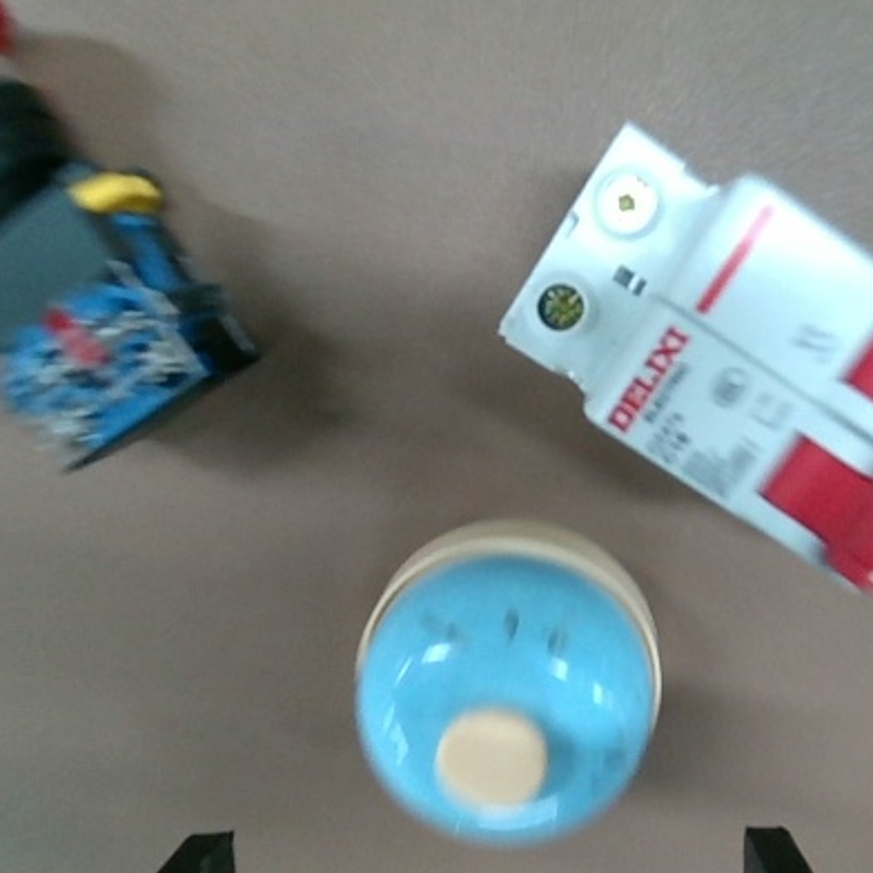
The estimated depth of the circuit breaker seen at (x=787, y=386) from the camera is 4.2 in.
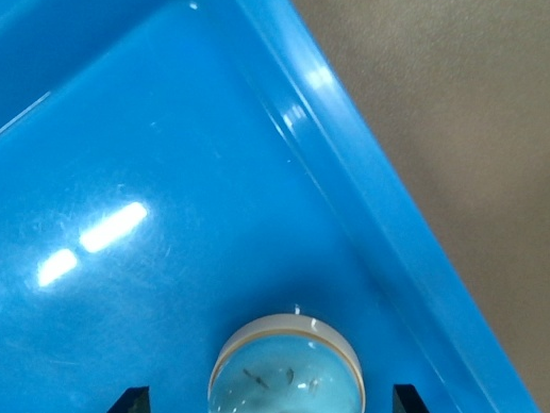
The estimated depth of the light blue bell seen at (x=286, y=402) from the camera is 5.6 in.
